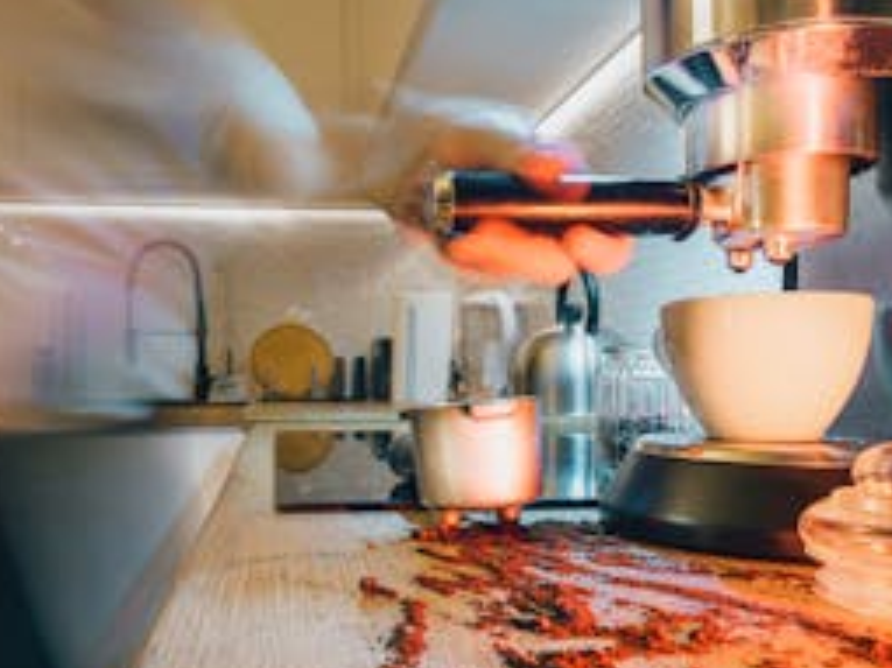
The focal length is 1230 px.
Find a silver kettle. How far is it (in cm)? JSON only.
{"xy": [561, 354], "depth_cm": 126.0}
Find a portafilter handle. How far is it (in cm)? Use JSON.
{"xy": [561, 208], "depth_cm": 56.2}
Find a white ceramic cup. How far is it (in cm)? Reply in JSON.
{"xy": [767, 358], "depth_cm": 54.0}
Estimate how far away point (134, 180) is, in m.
1.804
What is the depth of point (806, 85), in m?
0.519
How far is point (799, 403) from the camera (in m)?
0.547
